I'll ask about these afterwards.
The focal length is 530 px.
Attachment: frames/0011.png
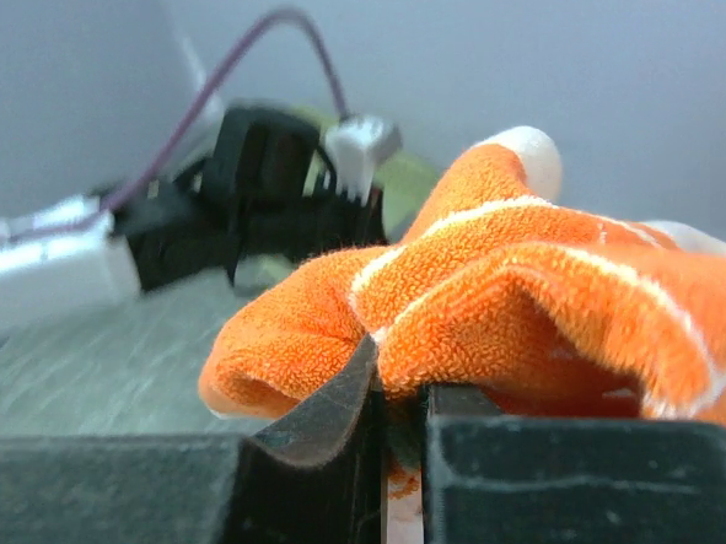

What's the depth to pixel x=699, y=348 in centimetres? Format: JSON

{"estimate_cm": 8.1}

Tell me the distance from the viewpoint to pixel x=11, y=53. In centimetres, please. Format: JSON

{"estimate_cm": 68.5}

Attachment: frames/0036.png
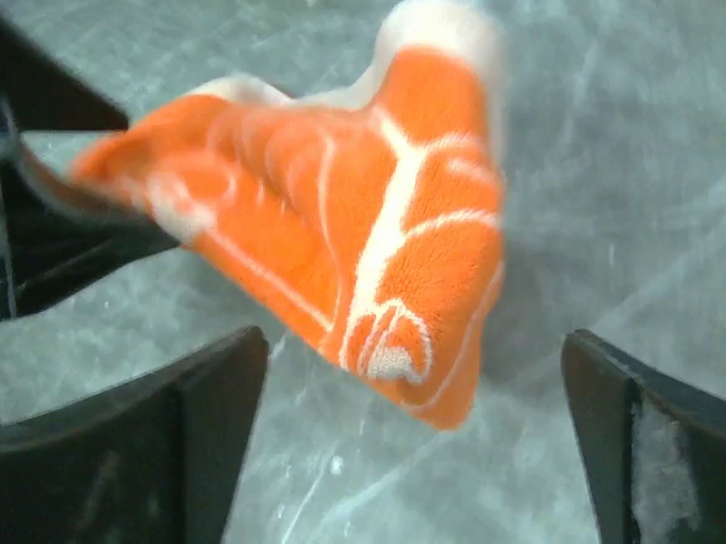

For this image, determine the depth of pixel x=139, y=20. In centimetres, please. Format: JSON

{"estimate_cm": 55.2}

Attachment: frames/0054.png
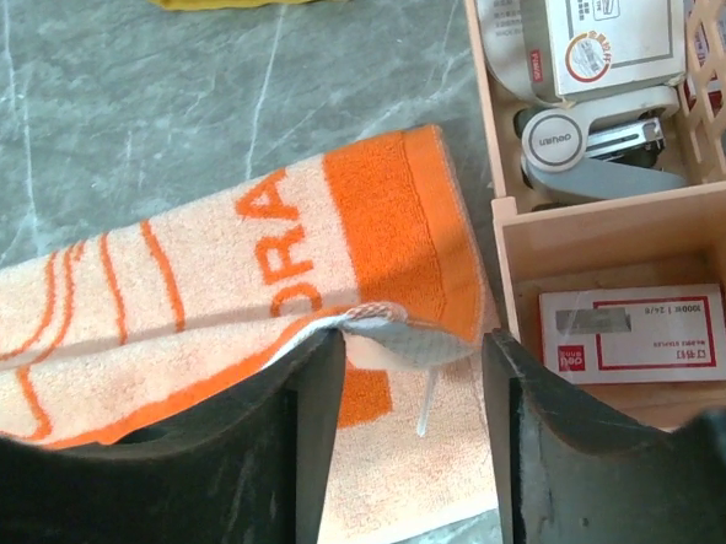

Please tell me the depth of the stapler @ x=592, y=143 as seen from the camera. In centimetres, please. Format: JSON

{"estimate_cm": 20.6}

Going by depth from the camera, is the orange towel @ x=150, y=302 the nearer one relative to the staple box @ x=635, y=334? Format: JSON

{"estimate": false}

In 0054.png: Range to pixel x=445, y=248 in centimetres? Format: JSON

{"estimate_cm": 21.5}

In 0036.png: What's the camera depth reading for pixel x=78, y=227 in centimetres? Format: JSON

{"estimate_cm": 23.7}

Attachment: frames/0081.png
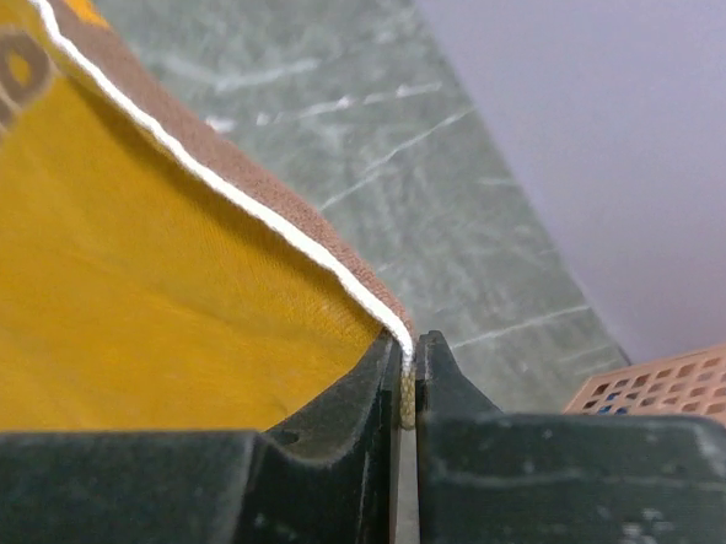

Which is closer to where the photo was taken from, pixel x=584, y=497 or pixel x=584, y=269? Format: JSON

{"estimate": "pixel x=584, y=497"}

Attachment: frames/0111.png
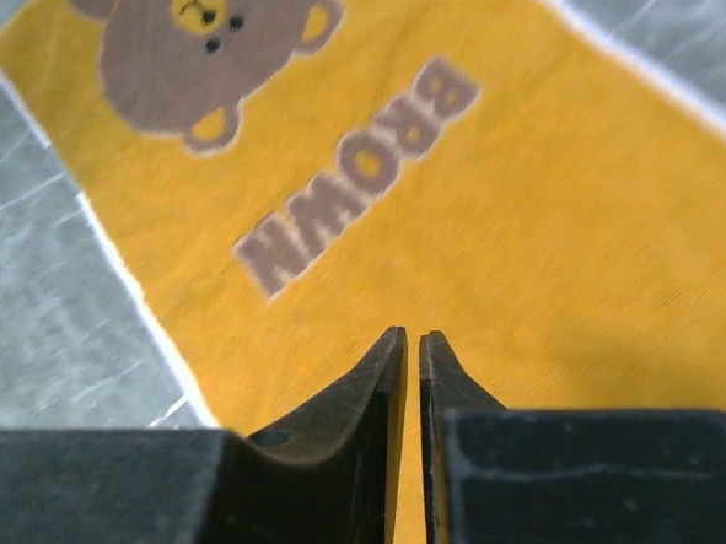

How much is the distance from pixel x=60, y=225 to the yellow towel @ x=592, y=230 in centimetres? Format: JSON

{"estimate_cm": 29.2}

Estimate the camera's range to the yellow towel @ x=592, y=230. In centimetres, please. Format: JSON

{"estimate_cm": 21.1}

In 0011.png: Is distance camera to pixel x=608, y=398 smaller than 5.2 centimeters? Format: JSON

{"estimate": false}

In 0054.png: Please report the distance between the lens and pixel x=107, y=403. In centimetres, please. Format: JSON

{"estimate_cm": 26.5}

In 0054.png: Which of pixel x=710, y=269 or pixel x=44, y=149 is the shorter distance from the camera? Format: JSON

{"estimate": "pixel x=710, y=269"}

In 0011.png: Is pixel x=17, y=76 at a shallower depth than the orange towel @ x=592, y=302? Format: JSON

{"estimate": false}

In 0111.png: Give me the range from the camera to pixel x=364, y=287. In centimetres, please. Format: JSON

{"estimate_cm": 24.4}

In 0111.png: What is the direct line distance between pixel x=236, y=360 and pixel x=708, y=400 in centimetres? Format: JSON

{"estimate_cm": 20.2}

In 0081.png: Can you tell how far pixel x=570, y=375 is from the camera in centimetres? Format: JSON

{"estimate_cm": 48.4}

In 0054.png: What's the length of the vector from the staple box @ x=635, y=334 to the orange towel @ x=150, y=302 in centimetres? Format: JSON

{"estimate_cm": 21.9}

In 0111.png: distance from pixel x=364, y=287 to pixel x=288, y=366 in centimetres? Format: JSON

{"estimate_cm": 5.0}

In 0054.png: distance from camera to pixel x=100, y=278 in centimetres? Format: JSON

{"estimate_cm": 27.9}

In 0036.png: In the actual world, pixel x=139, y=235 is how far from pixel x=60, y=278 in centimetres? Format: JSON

{"estimate_cm": 3.7}

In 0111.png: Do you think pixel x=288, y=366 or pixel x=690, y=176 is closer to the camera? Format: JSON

{"estimate": "pixel x=690, y=176"}

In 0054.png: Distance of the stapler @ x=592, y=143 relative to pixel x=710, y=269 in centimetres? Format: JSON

{"estimate_cm": 6.8}

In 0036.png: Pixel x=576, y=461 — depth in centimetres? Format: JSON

{"estimate_cm": 30.0}

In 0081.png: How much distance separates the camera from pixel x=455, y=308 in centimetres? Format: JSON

{"estimate_cm": 43.8}

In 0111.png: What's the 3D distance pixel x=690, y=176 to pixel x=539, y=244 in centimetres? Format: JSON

{"estimate_cm": 6.7}

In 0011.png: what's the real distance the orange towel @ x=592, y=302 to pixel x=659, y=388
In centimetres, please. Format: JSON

{"estimate_cm": 1.8}

